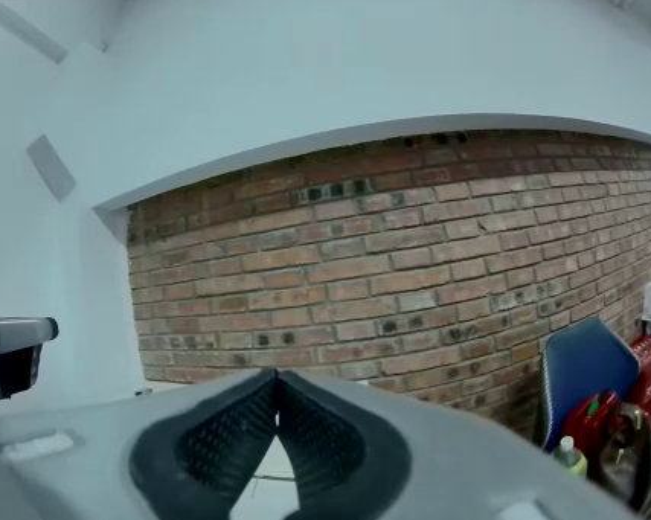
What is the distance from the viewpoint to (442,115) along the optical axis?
0.546m

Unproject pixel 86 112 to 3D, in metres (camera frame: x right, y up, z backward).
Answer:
(-0.879, 0.587, -0.492)

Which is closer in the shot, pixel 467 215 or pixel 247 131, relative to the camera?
pixel 247 131

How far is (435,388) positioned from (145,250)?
1.079 metres

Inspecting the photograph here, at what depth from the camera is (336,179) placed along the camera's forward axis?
68.9cm

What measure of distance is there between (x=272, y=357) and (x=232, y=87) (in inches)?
32.69

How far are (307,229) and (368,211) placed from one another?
18.7cm

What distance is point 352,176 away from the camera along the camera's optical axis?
0.689 m

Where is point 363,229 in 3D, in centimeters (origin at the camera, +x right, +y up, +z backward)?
(11.2, 8.8, -67.9)

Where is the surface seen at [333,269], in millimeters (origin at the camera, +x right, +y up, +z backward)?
(23, -26, -672)

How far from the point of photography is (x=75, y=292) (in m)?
0.465

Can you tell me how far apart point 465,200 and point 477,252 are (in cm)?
16.0

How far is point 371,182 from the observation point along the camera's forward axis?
0.687m

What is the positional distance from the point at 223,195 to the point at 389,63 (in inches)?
25.75

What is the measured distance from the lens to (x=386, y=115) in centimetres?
54.5

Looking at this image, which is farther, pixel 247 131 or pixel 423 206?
pixel 423 206

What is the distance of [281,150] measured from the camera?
0.585 metres

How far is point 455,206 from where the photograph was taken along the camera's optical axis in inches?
26.84

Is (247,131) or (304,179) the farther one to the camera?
(304,179)

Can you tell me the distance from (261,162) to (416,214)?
1.581ft

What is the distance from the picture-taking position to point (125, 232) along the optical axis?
68.3 cm
